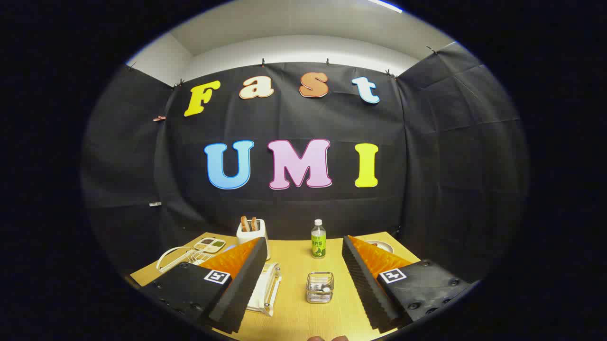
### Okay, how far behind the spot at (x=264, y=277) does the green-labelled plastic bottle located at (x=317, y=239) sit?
14.1 centimeters.

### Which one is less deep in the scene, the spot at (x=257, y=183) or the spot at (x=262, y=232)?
The spot at (x=262, y=232).

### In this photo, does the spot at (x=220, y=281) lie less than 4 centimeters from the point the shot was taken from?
No.

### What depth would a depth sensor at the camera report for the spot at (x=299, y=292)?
36.7 centimeters.

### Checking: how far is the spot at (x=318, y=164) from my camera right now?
84.7 centimeters.

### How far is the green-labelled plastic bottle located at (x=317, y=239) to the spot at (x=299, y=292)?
25.8 centimeters.

